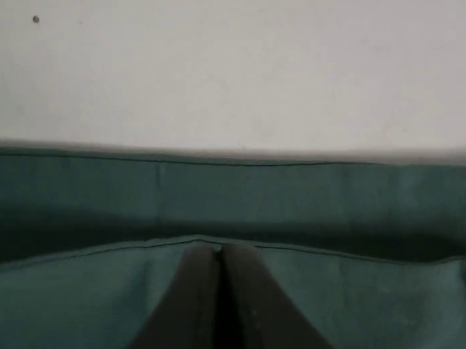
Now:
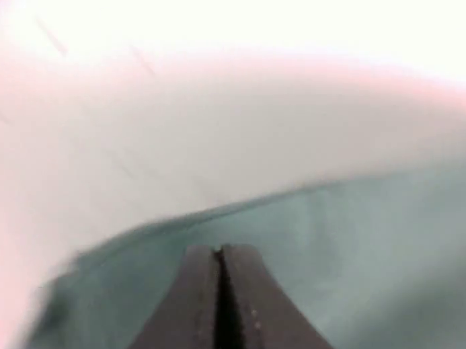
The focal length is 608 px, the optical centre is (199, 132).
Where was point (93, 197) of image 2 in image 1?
out of view
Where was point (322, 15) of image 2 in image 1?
out of view
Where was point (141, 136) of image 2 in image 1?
out of view
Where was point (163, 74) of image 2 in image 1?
out of view
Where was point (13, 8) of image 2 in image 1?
out of view
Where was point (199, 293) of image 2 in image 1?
on the gripper
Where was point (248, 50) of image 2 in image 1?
out of view
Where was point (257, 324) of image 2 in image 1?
on the gripper
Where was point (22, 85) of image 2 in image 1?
out of view
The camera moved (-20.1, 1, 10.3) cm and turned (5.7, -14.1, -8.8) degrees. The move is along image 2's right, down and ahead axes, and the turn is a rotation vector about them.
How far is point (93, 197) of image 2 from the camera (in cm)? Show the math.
Match in image 1: out of view, so can't triangulate
Estimated depth ~ 30.6 cm
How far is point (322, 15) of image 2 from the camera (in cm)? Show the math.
Match in image 1: out of view, so can't triangulate
Estimated depth ~ 26.0 cm
